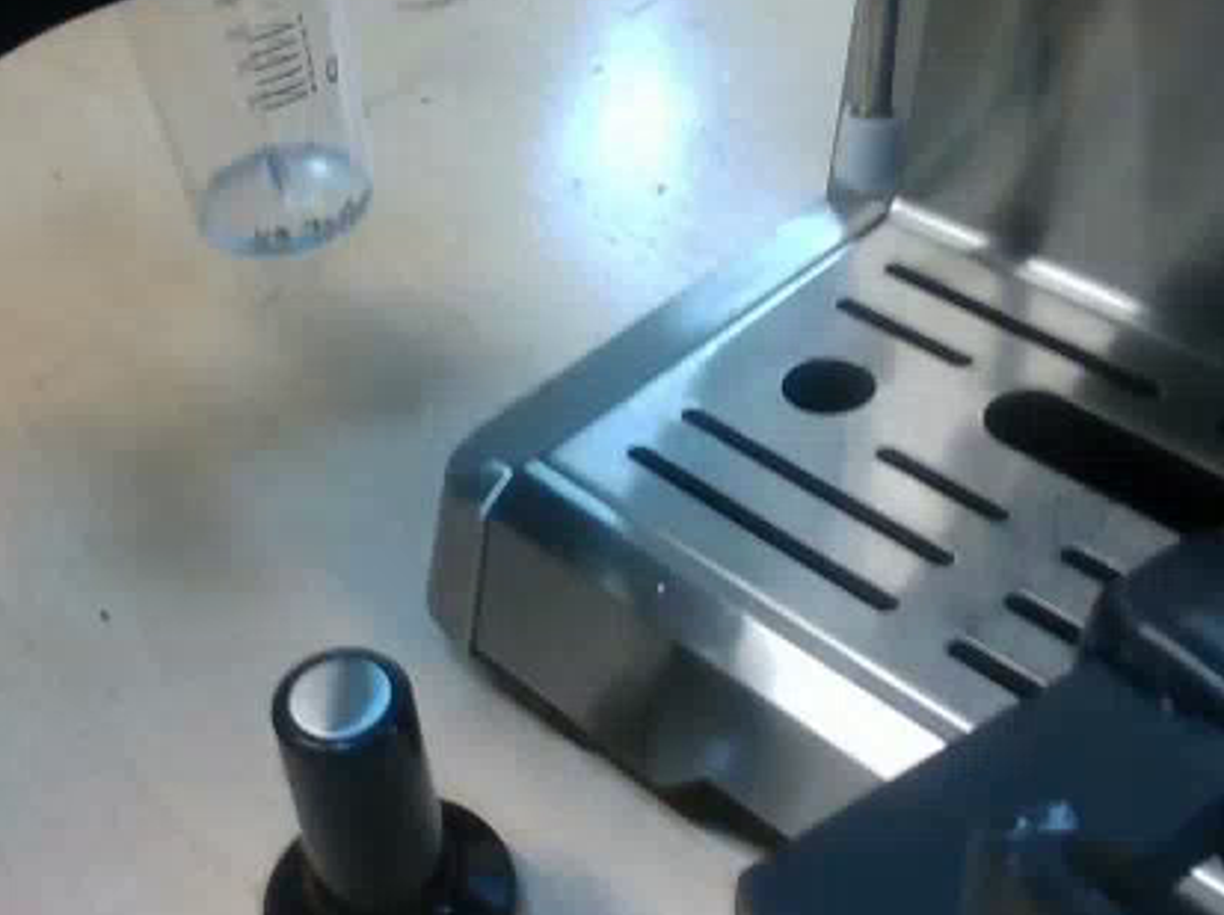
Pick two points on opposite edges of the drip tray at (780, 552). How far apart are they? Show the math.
Actual span ~ 14.3 cm
Edge pixels: (543, 704), (1127, 315)
Span in pixels = sqrt((1127 - 543)**2 + (704 - 315)**2) = 702 px
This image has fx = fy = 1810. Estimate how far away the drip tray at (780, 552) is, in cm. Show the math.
Distance = focal length * actual span / span in pixels = 1810 * 14.3 / 702 = 36.9 cm
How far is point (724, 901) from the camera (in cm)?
35.1
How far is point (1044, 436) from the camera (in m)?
0.353
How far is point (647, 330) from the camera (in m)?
0.395
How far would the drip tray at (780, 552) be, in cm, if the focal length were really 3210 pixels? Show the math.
Distance = focal length * actual span / span in pixels = 3210 * 14.3 / 702 = 65.4 cm
